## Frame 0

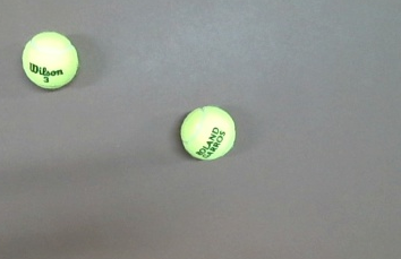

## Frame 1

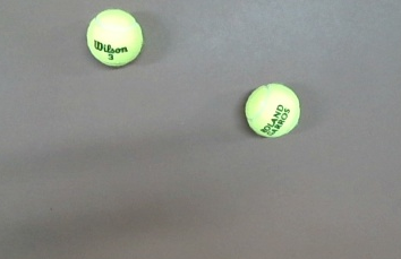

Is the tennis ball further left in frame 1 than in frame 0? no
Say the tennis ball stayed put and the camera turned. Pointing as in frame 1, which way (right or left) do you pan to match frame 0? right
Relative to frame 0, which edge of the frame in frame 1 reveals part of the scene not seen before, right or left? left
